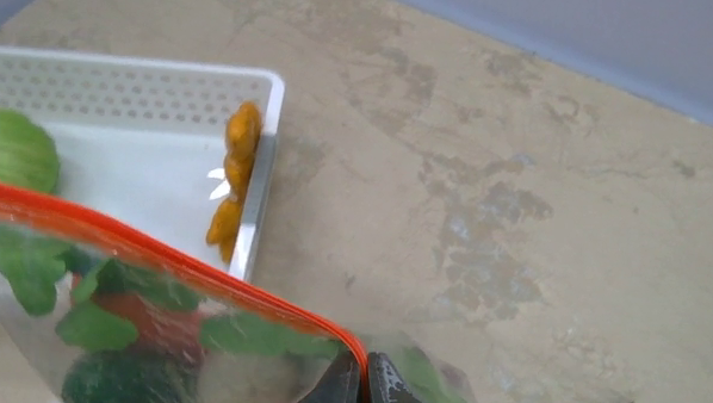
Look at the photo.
[request] What's the z-distance of the surface at (349, 174) from the camera?
A: 0.847m
B: 0.275m
C: 0.482m
[reply] C
[request] Which object has the greater depth, the surface at (438, 8) or the surface at (599, 370)?
A: the surface at (438, 8)
B: the surface at (599, 370)
[reply] A
[request] What is the distance between the camera and the surface at (407, 236)?
A: 0.232m
B: 0.449m
[reply] B
[request] Find the distance between the surface at (321, 296) and the camera.
A: 0.152m
B: 0.419m
C: 0.694m
D: 0.252m
[reply] B
[request] Which of these is closer to the viewer: the surface at (512, 198) or the surface at (211, 231)?
A: the surface at (211, 231)
B: the surface at (512, 198)
[reply] A
[request] If you measured straight from the surface at (512, 198) to the surface at (211, 231) with a ruler, what would you get?
A: 1.005m
B: 0.516m
C: 0.265m
D: 1.957m
[reply] C
[request] how far is the surface at (599, 370) from the surface at (321, 296) in real life
A: 0.226m
B: 0.121m
C: 0.064m
[reply] A
